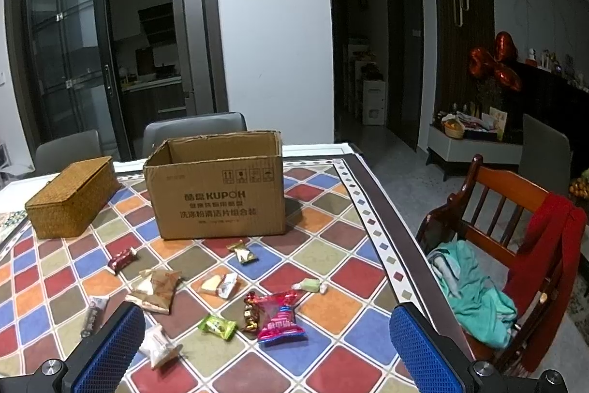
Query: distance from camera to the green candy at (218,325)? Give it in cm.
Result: 35.9 centimetres.
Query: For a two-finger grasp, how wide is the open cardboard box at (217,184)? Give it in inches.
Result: 9.1 inches.
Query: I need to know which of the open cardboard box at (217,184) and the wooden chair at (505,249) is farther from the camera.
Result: The wooden chair.
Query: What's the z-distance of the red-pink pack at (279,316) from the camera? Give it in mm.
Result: 346 millimetres.
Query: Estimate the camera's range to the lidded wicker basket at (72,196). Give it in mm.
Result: 554 millimetres.
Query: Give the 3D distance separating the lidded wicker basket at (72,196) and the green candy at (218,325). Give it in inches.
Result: 17.8 inches.
